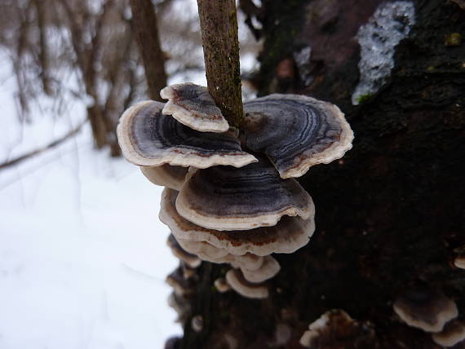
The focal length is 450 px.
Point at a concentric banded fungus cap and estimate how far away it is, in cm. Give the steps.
Pixel: (238, 239)
Edges: (160, 219), (307, 242)
Size in the image = sqrt((307 - 160)^2 + (242 - 219)^2) = 149 px
Physical size ≈ 5.4 cm
Distance from the camera = focal length * physical size / size in the image = 450 * 5.4 / 149 = 16.3 cm
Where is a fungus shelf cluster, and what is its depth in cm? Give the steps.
Pixel: (233, 178)
Edges: (122, 116), (313, 222)
Size in the image = sqrt((313 - 122)^2 + (222 - 116)^2) = 218 px
Physical size ≈ 7.6 cm
Distance from the camera = focal length * physical size / size in the image = 450 * 7.6 / 218 = 15.7 cm
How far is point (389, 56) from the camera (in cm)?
18.2
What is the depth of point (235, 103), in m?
0.153
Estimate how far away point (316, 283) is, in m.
0.201
